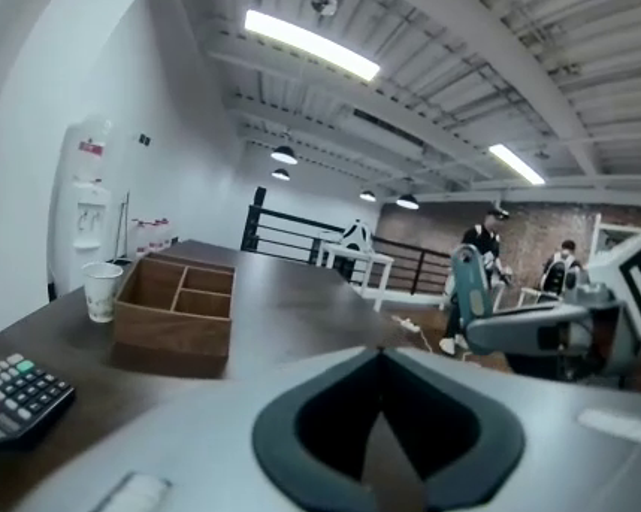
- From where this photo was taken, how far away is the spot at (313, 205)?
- Looks like 5.49 metres.
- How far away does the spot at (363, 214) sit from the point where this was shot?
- That's 5.63 metres.
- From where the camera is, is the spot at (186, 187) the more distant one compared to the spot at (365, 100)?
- yes
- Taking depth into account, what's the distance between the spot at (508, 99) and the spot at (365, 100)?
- Looks like 1.78 metres.
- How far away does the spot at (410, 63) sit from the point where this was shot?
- It's 1.79 metres away.
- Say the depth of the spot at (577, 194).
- Somewhere near 2.00 metres.
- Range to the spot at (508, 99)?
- Somewhere near 1.58 metres.
